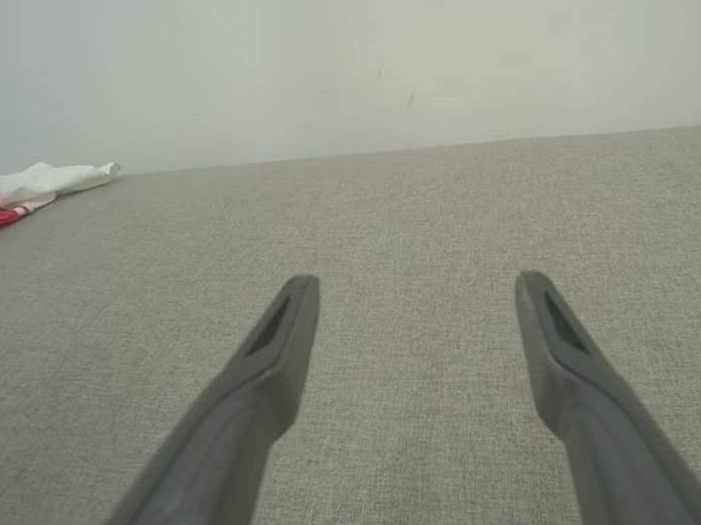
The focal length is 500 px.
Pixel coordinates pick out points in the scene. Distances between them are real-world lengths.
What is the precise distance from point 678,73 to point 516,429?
0.494 m

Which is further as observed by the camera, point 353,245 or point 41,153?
point 41,153

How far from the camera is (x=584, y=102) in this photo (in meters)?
0.533

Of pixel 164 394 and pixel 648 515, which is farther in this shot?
pixel 164 394

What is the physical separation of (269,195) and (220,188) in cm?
6.2

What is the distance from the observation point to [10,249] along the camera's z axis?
0.442 m

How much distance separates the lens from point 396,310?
0.261 meters

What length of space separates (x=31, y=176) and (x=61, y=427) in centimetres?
36.2

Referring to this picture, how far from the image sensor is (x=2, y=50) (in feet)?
2.367

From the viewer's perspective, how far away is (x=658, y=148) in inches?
13.80

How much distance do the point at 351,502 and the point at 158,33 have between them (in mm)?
630

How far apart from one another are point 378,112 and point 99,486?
1.648 feet

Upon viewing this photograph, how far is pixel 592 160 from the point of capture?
35.4 cm

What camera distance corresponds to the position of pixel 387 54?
0.573 metres

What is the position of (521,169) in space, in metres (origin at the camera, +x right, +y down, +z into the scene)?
(0.130, -0.072, 0.362)

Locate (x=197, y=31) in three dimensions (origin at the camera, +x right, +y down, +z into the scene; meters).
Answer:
(-0.180, -0.276, 0.627)

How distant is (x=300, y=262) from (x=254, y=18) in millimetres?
404

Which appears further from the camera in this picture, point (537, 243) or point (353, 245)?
point (353, 245)

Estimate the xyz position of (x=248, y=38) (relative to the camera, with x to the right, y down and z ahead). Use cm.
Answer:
(-11.8, -26.6, 61.3)

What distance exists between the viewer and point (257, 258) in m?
0.335

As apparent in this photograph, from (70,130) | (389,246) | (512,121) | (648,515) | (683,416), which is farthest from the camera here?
(70,130)

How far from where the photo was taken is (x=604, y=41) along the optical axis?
0.494m

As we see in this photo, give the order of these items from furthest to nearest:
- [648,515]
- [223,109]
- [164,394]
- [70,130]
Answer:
1. [70,130]
2. [223,109]
3. [164,394]
4. [648,515]
